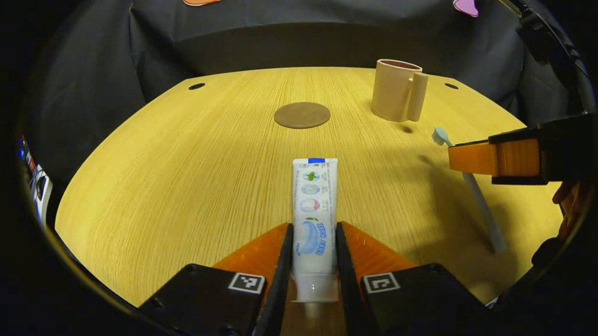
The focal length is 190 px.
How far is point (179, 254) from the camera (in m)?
0.12
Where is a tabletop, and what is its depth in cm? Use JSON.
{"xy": [173, 180], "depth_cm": 18.5}
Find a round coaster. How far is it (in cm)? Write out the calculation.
Pixel: (302, 114)
Opposite edges: (274, 115), (330, 115)
Size in the image = 330 - 274 = 56 px
Physical size ~ 9.1 cm
Depth = focal length * physical size / size in the image = 190 * 9.1 / 56 = 30.9 cm
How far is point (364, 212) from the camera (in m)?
0.16
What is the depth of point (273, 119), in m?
0.30
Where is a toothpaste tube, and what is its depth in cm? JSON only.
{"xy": [313, 211], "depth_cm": 13.3}
